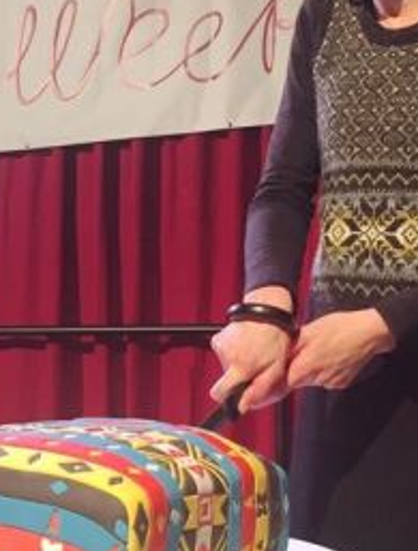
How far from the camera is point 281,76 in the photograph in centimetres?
283

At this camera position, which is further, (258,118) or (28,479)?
(258,118)

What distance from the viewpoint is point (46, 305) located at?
10.4 ft

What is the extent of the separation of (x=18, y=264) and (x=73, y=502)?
102 inches

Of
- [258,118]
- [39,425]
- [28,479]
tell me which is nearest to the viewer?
[28,479]

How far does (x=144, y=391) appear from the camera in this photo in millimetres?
3056

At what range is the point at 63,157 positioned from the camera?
10.5 ft

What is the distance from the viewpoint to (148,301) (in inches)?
121

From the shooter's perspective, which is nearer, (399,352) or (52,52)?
(399,352)

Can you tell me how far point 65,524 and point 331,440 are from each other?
470 millimetres

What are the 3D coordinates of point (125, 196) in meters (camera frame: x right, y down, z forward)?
(-0.23, -0.22, 3.09)

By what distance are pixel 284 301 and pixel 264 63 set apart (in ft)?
6.05

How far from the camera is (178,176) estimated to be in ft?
9.94

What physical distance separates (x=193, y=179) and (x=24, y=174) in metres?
0.55

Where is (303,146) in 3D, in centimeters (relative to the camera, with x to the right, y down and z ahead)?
(10, -14, 127)

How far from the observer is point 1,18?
10.6 feet

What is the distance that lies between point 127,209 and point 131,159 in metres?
0.14

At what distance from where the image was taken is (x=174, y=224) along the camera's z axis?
3042mm

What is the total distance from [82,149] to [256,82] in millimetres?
569

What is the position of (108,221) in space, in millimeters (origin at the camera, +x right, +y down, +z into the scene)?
(-283, -150, 3134)

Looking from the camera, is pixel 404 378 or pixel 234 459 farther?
pixel 404 378

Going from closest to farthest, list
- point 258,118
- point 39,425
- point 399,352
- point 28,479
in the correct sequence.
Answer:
point 28,479, point 39,425, point 399,352, point 258,118

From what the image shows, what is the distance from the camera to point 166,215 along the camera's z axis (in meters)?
3.05
